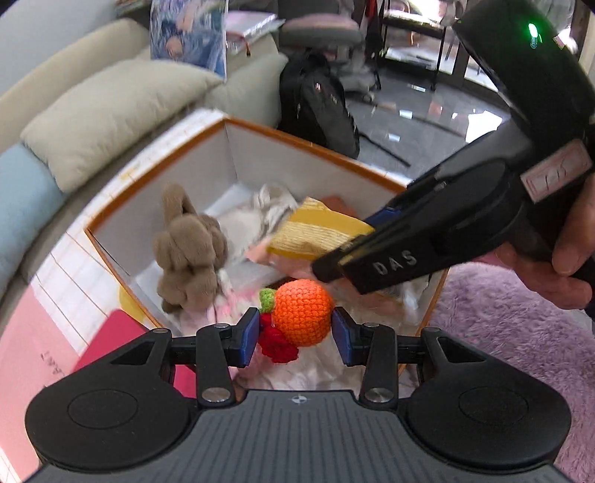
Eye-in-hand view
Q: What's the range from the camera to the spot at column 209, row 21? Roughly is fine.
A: Approximately 55 cm
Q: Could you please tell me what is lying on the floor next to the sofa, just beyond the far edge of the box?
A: A black backpack
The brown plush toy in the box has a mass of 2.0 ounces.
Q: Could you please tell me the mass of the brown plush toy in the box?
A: The brown plush toy has a mass of 2.0 ounces.
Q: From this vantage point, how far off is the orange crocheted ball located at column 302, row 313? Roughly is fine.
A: Approximately 14 cm
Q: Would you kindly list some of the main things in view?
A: Box, plush toy, yellow packet, crocheted item, sofa, cushions, backpack, grippers
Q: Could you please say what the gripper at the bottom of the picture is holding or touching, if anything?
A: It is holding an orange crocheted item between its blue-tipped jaws.
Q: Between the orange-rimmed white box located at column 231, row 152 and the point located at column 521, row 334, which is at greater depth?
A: The orange-rimmed white box
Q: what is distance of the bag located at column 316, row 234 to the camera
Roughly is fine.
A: Approximately 19 cm
